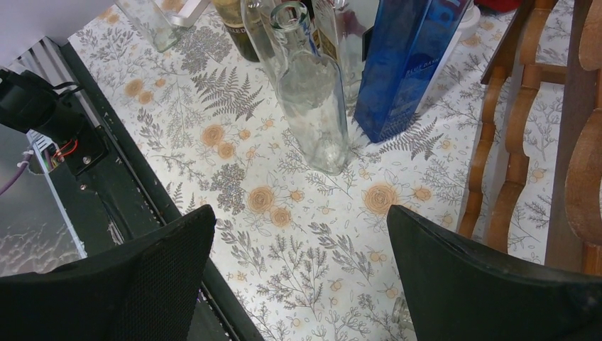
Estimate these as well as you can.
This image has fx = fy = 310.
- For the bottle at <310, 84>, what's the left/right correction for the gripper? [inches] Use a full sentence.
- The off-center distance of the bottle at <310, 84> from the gripper centerline is 0.3 in to the right.
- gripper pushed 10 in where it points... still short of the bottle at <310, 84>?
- Nope.
